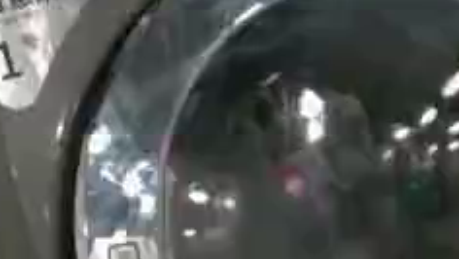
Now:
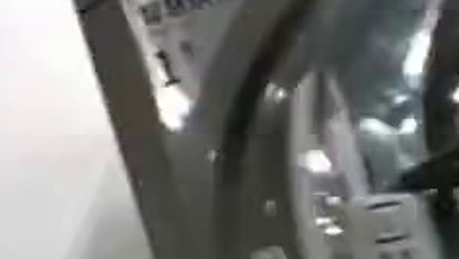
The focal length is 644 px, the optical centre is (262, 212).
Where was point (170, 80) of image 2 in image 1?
[10, 73]
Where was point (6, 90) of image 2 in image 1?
out of view
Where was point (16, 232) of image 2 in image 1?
out of view
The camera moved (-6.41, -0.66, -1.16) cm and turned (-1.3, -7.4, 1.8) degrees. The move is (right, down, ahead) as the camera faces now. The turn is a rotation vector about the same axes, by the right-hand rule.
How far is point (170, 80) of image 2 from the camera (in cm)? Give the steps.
Same point in image 1: (10, 73)
Lens distortion: small
Corrected for the turn = (10, 73) rotated by (1.3, 7.4, -1.8) degrees = (97, 70)
Parallax in x = 97 - 170 = -73 px
Pixels from centre = 97 - 262 = -165 px
Depth = (focal length * move right - pixels from centre * move ahead) / parallax = (644 * (-6.41) - (-165) * (-1.16)) / (-73) = (-4128.04 - 191.4) / (-73) = -4319.44 / (-73) = 59.2 cm
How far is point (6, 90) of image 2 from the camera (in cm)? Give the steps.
Same point in image 1: out of view, so can't triangulate
Estimated depth ~ 151.3 cm
